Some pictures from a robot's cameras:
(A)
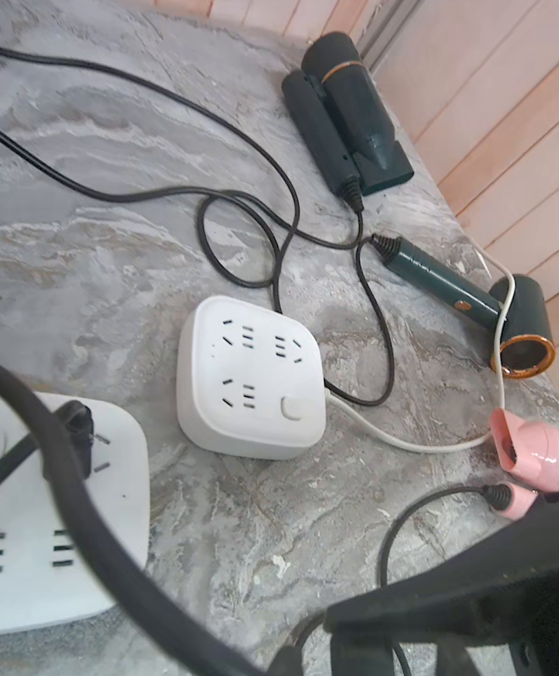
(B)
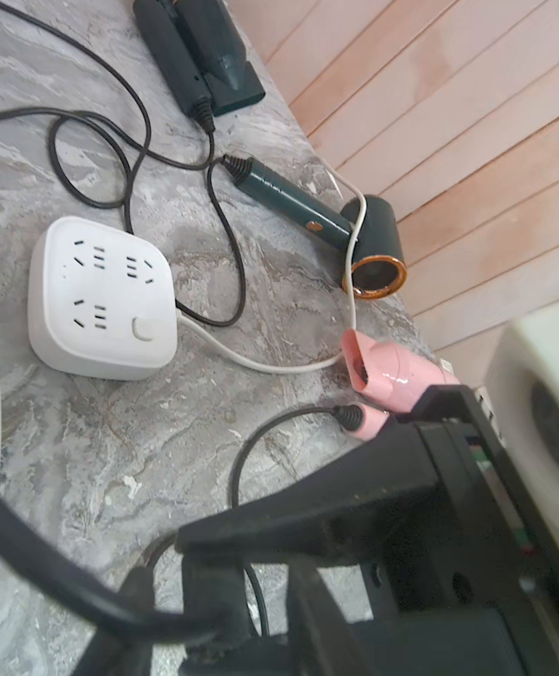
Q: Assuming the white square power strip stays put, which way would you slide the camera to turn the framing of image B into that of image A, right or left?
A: left
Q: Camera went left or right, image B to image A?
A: left
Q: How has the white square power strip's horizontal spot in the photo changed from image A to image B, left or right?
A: left
